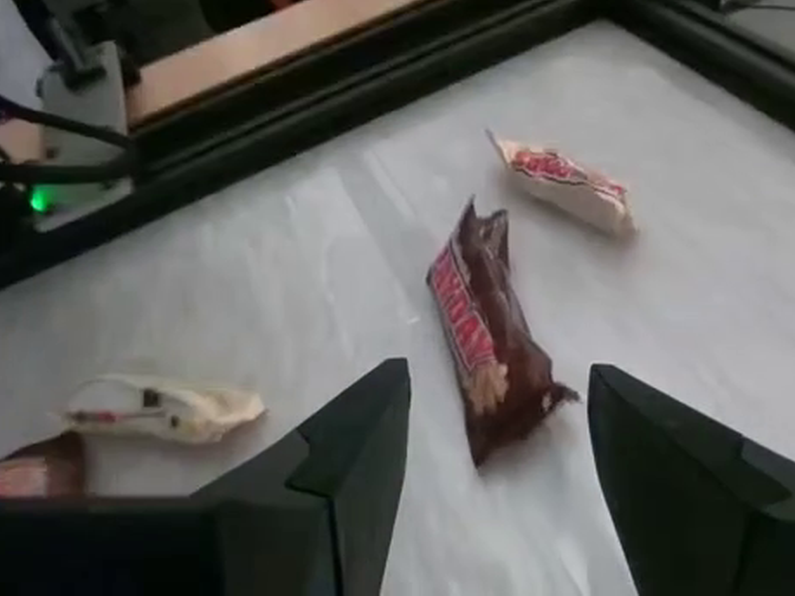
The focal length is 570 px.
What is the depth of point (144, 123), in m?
0.299
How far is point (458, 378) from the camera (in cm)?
18.8
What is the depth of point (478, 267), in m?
0.183
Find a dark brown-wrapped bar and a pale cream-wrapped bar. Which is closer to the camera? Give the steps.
Dark brown-wrapped bar: pixel (487, 326), depth ≈ 17.1 cm
Pale cream-wrapped bar: pixel (565, 181), depth ≈ 21.5 cm
Comparison: 17.1 < 21.5
Closer: dark brown-wrapped bar
